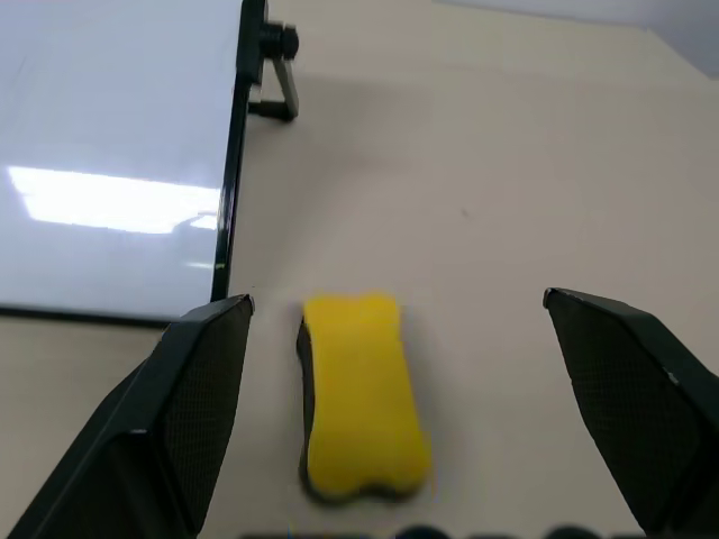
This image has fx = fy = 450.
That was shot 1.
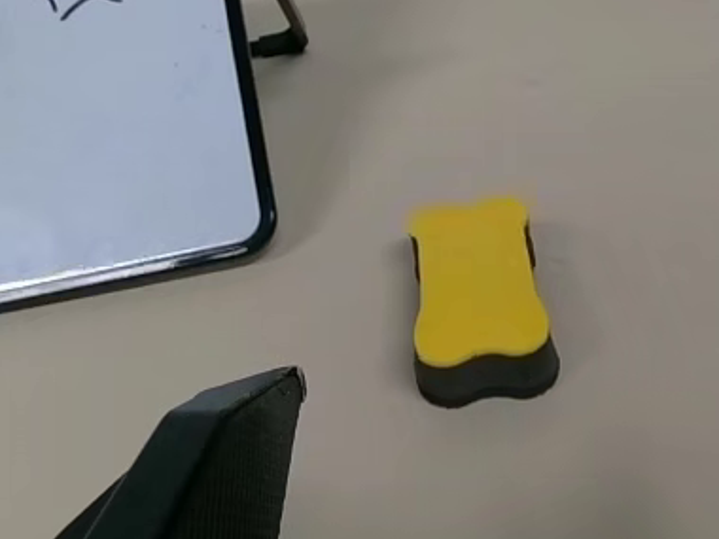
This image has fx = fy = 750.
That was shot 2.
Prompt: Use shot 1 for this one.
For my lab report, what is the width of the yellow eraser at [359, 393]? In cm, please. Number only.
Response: 3.7

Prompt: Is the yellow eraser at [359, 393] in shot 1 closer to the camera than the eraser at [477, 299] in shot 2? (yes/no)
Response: Yes.

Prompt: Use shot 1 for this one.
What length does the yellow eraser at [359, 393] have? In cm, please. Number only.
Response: 7.2

